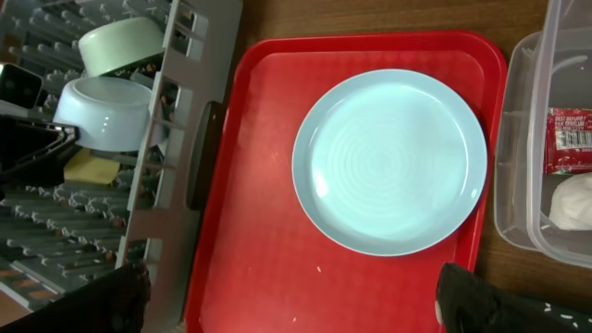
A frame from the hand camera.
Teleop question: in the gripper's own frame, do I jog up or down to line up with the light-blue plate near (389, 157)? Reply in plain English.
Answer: Go down.
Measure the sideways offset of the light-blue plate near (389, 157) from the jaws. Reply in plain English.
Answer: Best guess: 0.097 meters to the right.
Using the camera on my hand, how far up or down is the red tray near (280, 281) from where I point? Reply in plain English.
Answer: Move 0.191 meters down.
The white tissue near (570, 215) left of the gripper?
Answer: Nope
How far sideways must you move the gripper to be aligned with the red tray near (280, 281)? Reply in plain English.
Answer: 0.016 meters to the left or so.
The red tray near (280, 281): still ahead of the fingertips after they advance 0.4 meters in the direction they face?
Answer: Nope
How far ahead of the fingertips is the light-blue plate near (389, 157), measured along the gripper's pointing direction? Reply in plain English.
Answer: Around 0.211 meters to go.
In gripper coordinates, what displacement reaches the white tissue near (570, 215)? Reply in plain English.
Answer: The gripper should go 0.202 meters to the right, 0.053 meters down and 0.112 meters forward.
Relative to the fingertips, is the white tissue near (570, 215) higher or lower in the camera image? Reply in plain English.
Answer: The white tissue near (570, 215) is higher in the camera image.
